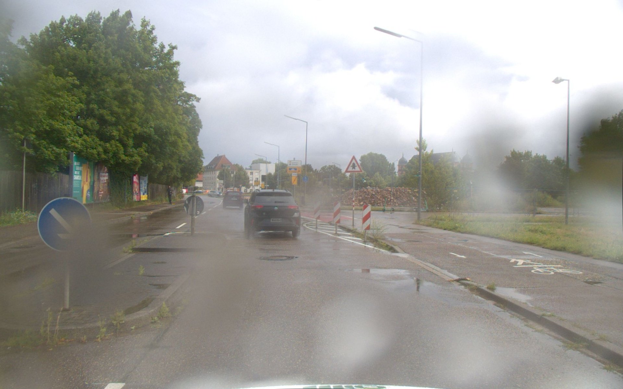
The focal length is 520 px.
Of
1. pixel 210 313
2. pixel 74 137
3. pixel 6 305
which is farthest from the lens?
pixel 74 137

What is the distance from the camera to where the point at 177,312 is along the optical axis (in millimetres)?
6504

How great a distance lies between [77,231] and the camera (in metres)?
5.94

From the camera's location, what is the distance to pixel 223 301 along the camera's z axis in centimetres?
703

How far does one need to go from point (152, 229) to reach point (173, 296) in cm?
114

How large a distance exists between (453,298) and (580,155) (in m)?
31.2

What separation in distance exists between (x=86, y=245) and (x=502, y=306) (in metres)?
5.60

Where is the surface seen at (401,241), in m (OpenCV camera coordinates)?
(2.56, 1.43, 15.78)

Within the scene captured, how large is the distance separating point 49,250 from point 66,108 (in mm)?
19113

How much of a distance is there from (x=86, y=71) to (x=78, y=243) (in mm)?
25718

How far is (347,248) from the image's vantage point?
53.5ft

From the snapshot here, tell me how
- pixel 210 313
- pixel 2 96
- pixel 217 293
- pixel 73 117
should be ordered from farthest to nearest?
pixel 73 117, pixel 2 96, pixel 217 293, pixel 210 313

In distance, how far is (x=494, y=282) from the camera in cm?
828

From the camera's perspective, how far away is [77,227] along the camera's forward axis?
19.5 ft

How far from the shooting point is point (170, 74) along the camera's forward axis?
39261 millimetres

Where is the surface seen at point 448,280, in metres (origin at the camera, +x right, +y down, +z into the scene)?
(2.28, 1.47, 9.09)

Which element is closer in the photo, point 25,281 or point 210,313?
point 25,281

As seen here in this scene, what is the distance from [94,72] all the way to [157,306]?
26.6m

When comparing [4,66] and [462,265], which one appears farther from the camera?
[4,66]

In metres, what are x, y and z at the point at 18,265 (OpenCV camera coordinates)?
(-3.29, 0.78, 5.78)

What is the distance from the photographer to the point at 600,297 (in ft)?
23.8

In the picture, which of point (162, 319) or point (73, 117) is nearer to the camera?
point (162, 319)

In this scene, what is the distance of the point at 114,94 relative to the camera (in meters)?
30.3
